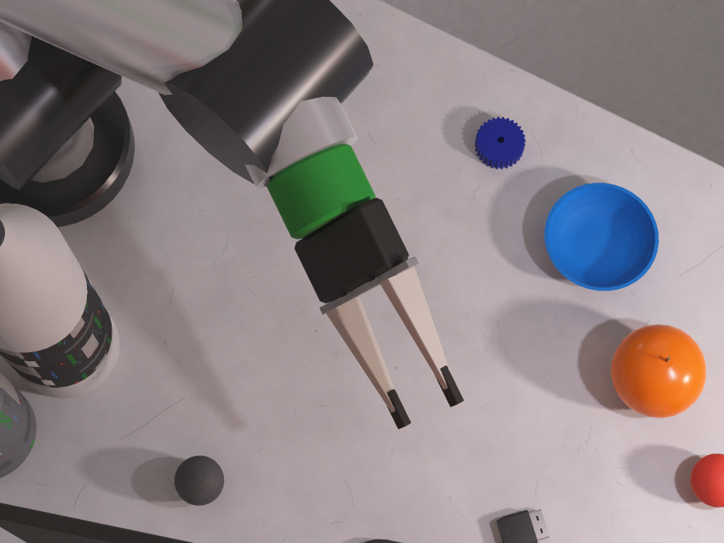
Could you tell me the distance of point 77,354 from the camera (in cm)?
116.7

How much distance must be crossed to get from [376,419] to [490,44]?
3.318ft

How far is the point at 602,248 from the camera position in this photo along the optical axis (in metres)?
1.297

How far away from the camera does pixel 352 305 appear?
113.8cm

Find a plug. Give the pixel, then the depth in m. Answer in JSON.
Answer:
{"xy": [523, 527], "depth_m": 1.221}

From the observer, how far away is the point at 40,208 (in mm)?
1276

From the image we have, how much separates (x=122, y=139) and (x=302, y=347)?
0.234 meters

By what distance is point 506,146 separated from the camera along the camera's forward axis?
4.303 ft

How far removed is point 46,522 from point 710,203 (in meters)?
0.746

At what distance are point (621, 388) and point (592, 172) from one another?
0.206 m

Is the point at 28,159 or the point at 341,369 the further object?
the point at 341,369

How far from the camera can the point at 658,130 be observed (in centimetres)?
211.2

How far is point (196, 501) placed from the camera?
1.210 metres

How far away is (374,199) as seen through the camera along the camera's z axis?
1.096m

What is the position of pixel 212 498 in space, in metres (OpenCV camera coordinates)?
(-0.119, 0.181, 1.214)

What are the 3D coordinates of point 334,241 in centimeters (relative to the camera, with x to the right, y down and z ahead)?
(-2.0, -2.2, 110.7)

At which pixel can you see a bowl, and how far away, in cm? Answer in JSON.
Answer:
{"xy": [601, 237], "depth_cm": 130.0}

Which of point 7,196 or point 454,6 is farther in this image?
point 454,6

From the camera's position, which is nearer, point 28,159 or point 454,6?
point 28,159
